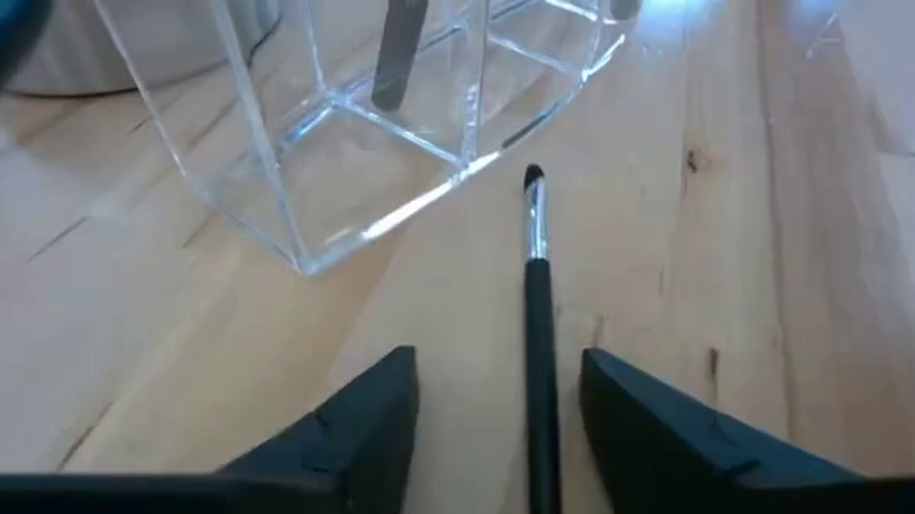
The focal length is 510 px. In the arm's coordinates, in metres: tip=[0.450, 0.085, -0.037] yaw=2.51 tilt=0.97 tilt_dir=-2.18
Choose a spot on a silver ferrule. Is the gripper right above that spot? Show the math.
Silver ferrule: at (536, 190)
Going straight down, the gripper lands at: (501, 375)
Gap right in the image ≈ 0.012 m
Gap up in the image ≈ 0.055 m
Image right, in the arm's axes = (cos(yaw), sin(yaw)) = (cos(2.51), sin(2.51)) = (-0.807, 0.590)
Image up, in the arm's axes = (-sin(yaw), cos(yaw)) = (-0.590, -0.807)
Move = gap right × image right + gap up × image up = 0.012 × (-0.807, 0.590) + 0.055 × (-0.590, -0.807) = (-0.042, -0.037) m
Target = tip + move = (0.450, 0.085) + (-0.042, -0.037) = (0.408, 0.048) m
Distance to move = √((-0.042)² + (-0.037)²) = 0.056 m
Lined up (within 0.02 m)? 0.056 ≥ 0.02, so no
